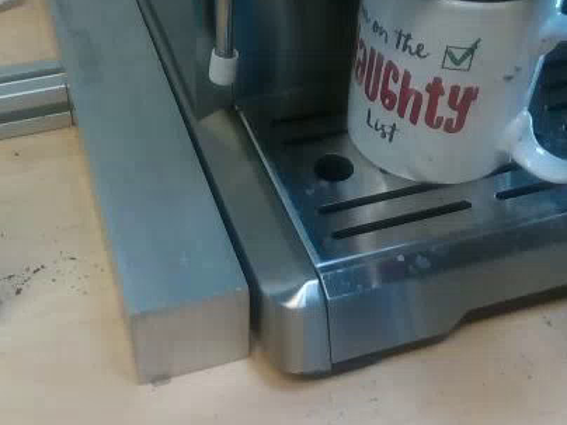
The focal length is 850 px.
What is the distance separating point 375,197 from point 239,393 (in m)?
0.105

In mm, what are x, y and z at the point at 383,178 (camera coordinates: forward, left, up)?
(388, -46, 15)

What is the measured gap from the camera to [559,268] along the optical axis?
0.382m

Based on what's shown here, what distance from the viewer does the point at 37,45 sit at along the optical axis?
54.3 centimetres

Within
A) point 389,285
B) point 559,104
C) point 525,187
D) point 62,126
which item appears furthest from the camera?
point 62,126

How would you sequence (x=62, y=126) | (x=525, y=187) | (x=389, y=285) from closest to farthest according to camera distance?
(x=389, y=285), (x=525, y=187), (x=62, y=126)

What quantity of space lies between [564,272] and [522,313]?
1.26 inches

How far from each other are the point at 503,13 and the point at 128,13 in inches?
9.47

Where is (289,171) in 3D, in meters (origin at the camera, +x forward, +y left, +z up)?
(0.389, -0.003, 0.019)

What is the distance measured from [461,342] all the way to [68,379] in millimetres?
177

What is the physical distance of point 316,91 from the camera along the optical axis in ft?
1.407

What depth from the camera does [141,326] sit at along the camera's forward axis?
34.6 cm

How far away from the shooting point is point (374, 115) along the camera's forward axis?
0.376 metres

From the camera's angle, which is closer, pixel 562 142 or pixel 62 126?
pixel 562 142

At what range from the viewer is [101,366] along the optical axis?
0.378 m

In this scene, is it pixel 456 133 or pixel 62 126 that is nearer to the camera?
pixel 456 133

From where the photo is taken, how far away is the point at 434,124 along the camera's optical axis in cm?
36.1

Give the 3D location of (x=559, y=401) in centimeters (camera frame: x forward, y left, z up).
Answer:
(37.5, -11.8, -8.1)

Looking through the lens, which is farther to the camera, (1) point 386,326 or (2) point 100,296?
(2) point 100,296

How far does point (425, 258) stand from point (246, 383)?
0.095 m

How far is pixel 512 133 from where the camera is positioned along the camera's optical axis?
0.372m

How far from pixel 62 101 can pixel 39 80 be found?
17 mm

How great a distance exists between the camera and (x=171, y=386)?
371 millimetres
